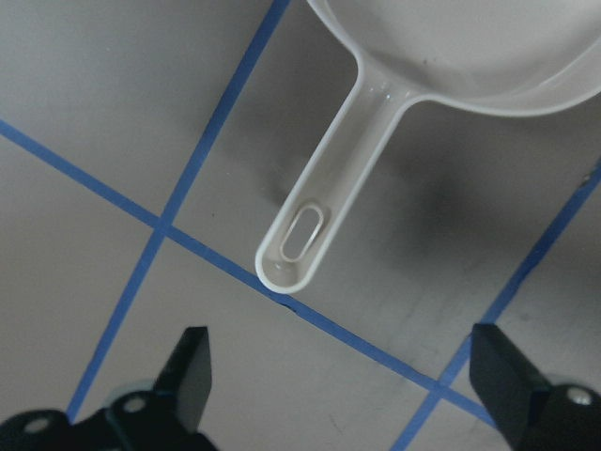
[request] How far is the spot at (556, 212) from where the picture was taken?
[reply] ~30.3 centimeters
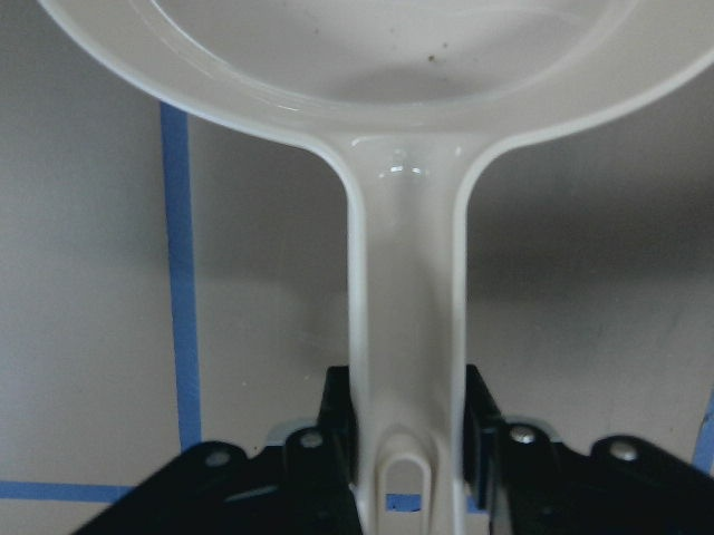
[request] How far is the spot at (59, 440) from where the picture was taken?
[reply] ~23.5 centimeters
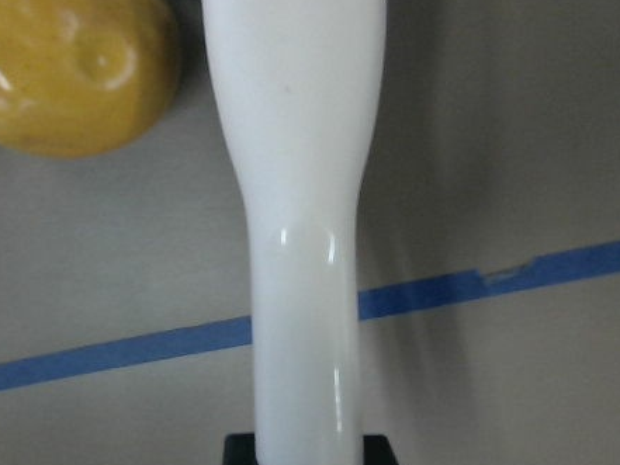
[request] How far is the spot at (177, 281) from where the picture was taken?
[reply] ~20.9 centimeters
